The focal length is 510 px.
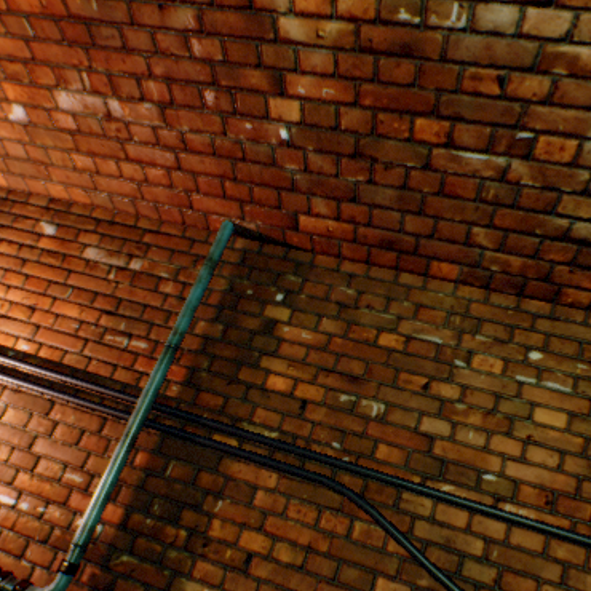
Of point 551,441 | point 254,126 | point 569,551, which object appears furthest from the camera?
point 254,126

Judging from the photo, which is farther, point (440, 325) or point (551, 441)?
point (440, 325)

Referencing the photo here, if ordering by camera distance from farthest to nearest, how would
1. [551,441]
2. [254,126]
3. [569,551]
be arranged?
[254,126] → [551,441] → [569,551]

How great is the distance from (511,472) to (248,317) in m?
1.49

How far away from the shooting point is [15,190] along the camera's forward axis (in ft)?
11.4

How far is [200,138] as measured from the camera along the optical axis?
8.54 feet

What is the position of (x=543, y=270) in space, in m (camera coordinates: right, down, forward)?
(1.15, -0.10, 2.35)

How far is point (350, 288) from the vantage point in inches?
106

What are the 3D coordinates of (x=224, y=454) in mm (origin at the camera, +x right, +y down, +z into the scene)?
(-332, 763, 2350)

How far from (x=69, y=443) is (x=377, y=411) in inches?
60.3

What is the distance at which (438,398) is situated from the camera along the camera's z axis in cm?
231

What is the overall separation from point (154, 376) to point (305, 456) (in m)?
0.85

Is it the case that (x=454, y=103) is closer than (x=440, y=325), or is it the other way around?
(x=454, y=103)

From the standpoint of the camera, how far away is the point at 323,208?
2.61 m

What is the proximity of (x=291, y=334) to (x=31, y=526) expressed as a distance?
60.4 inches

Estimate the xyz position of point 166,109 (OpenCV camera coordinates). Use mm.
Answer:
(-581, -825, 2559)

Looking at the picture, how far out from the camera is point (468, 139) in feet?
6.82

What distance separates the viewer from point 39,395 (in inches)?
106

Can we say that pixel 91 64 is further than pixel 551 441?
Yes

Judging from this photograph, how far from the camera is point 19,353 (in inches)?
112

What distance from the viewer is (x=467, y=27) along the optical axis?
1818mm

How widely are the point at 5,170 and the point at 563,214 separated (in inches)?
124

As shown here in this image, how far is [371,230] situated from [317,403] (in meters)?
0.89
